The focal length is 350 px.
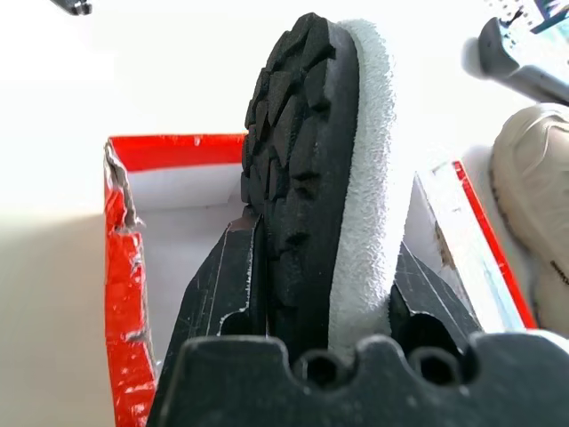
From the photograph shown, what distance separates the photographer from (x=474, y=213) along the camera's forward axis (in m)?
0.173

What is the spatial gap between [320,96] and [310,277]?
0.034 meters

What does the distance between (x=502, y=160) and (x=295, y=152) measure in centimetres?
27.8

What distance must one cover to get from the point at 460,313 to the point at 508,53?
0.409 meters

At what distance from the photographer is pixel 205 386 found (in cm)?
5.4

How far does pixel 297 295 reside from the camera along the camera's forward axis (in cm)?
6.5

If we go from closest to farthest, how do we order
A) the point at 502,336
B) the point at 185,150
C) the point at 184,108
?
1. the point at 502,336
2. the point at 185,150
3. the point at 184,108

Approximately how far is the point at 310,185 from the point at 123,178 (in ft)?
0.254

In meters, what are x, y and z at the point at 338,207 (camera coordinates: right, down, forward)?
(0.010, -0.001, 0.063)

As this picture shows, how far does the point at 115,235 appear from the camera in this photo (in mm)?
112

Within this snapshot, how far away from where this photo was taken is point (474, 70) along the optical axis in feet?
1.282

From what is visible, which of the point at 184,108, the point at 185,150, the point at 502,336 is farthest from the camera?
the point at 184,108

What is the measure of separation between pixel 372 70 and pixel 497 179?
26.7 centimetres

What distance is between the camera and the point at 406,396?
52 millimetres

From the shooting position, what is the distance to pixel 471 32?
42.6 centimetres

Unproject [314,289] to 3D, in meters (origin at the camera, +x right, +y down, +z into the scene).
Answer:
(0.006, 0.014, 0.064)

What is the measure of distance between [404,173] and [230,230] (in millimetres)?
42

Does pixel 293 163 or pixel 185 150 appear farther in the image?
pixel 185 150

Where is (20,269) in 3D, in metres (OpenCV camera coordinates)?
(-0.110, 0.024, 0.147)

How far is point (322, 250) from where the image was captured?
0.063m

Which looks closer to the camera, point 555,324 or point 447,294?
point 447,294

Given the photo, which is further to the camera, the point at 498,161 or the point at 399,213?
the point at 498,161

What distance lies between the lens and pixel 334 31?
0.071 metres
